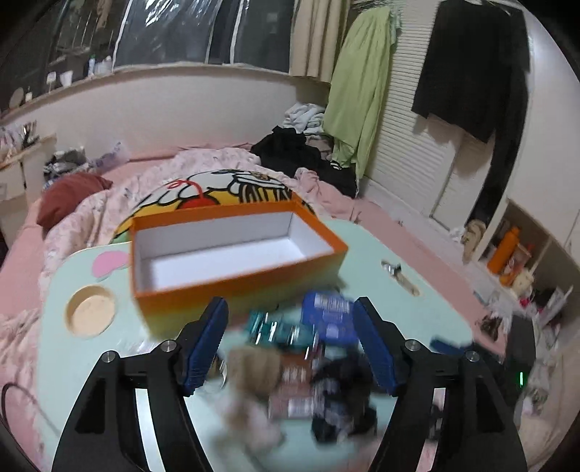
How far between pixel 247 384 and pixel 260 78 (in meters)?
1.499

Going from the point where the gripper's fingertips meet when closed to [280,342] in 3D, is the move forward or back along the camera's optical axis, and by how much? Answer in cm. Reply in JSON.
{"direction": "forward", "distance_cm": 6.0}

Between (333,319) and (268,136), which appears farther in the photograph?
(268,136)

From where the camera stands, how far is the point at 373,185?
117.9 cm

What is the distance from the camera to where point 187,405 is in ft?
0.450

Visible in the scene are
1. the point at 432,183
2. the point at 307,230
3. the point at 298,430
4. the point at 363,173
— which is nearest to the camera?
the point at 298,430

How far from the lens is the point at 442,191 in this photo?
0.835 m

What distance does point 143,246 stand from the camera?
24.3 cm

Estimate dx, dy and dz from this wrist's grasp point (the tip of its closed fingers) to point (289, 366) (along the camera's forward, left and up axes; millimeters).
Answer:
(43, -1, -72)

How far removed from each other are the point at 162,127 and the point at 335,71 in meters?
1.076

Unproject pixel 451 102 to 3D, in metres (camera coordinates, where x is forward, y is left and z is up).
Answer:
(0.595, -0.670, 0.580)

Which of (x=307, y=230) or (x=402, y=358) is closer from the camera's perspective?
(x=402, y=358)

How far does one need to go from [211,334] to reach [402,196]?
1.168m

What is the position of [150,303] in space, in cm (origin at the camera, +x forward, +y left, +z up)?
(15.2, 11.2, -4.9)

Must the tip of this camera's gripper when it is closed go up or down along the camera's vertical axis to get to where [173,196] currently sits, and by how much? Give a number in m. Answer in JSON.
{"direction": "up", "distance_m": 0.116}

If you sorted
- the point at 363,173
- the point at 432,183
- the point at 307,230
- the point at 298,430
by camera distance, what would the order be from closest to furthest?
1. the point at 298,430
2. the point at 307,230
3. the point at 432,183
4. the point at 363,173

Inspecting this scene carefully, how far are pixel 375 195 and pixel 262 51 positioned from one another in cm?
116.1

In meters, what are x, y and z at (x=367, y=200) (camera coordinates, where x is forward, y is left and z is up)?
(1.190, -0.442, 0.238)

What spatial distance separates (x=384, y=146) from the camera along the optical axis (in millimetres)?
1058

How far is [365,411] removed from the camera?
0.134 meters

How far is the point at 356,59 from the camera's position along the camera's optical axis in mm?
846

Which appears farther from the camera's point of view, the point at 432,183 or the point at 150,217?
the point at 432,183

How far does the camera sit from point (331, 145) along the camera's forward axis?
4.245 feet

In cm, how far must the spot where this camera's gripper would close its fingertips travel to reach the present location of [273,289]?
9.3

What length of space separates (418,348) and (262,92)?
4.934 feet

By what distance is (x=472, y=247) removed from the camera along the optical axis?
0.696 meters
